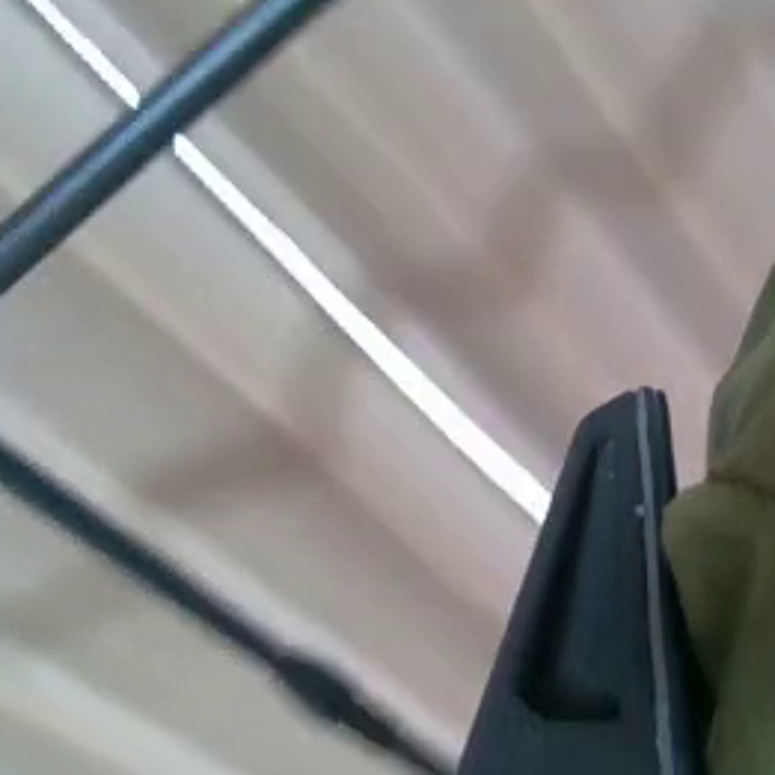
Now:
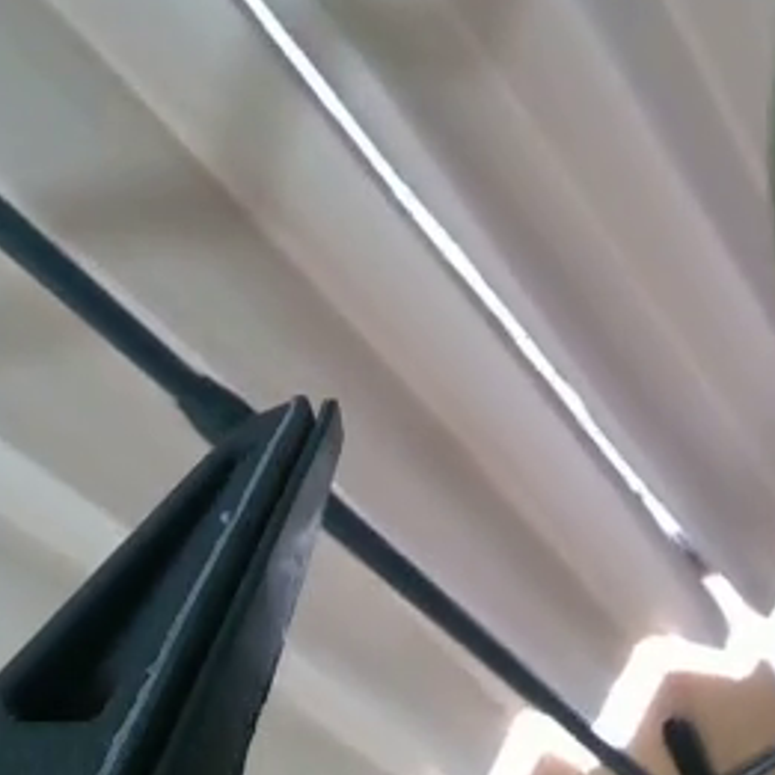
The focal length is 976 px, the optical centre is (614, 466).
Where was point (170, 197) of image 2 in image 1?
[249, 455]
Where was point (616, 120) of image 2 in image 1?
[650, 333]
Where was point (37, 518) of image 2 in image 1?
[137, 756]
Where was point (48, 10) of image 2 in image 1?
[137, 312]
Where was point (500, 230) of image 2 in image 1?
[552, 443]
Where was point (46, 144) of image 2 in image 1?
[137, 424]
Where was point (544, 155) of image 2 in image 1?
[587, 373]
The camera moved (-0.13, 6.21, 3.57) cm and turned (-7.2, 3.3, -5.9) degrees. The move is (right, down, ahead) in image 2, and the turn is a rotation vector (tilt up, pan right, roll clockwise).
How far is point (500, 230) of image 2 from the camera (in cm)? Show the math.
Match in image 1: (552, 443)
Lens distortion: small
Corrected for the turn = (552, 443) rotated by (7.2, -3.3, 5.9) degrees = (503, 310)
Shift in y = 310 - 230 = 80 px
Pixels from centre = 310 - 466 = -156 px
Depth = (focal length × move down - pixels from centre × move ahead) / shift = (976 × 6.21 - (-156) × 3.57) / 80 = (6060.96 - (-556.92)) / 80 = 6617.88 / 80 = 82.7 cm
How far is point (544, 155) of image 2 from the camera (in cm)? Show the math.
Match in image 1: (587, 373)
Lens distortion: small
Corrected for the turn = (587, 373) rotated by (7.2, -3.3, 5.9) degrees = (546, 241)
Shift in y = 241 - 155 = 86 px
Pixels from centre = 241 - 466 = -225 px
Depth = (focal length × move down - pixels from centre × move ahead) / shift = (976 × 6.21 - (-225) × 3.57) / 86 = (6060.96 - (-803.25)) / 86 = 6864.21 / 86 = 79.8 cm
